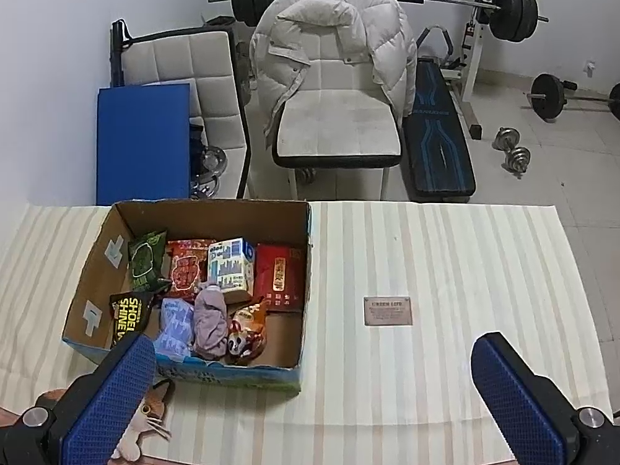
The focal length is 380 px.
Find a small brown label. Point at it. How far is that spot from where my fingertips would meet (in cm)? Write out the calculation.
Where the fingertips would meet: at (316, 330), depth ≈ 12.9 cm
Small brown label: at (388, 310), depth ≈ 55.3 cm
Forward = object depth - fingertip depth = 55.3 - 12.9 = 42.4 cm
Right of the fingertips ≈ 11.2 cm
Down from the fingertips ≈ 9.1 cm
Straight-line distance = sqrt(forward^2 + right^2 + down^2) = sqrt(42.4^2 + 11.2^2 + 9.1^2) = 44.8 cm
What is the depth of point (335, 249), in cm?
62.5
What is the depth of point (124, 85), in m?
1.046
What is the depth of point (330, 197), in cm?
160.3
